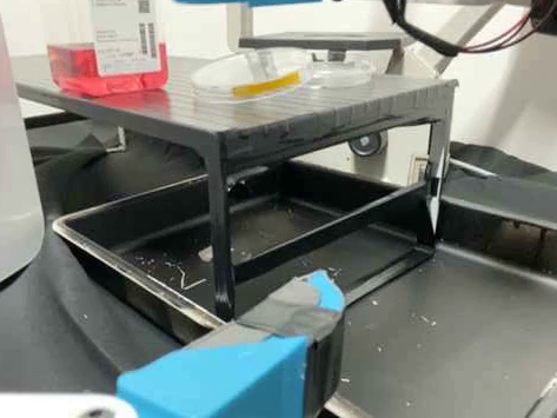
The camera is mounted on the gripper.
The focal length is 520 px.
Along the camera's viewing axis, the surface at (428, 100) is 398 mm out.
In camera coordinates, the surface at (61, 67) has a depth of 396 mm.
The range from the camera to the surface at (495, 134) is 729 mm.
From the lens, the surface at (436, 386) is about 312 mm away.
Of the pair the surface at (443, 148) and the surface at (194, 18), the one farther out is the surface at (194, 18).
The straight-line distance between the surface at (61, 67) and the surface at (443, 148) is 305 mm.
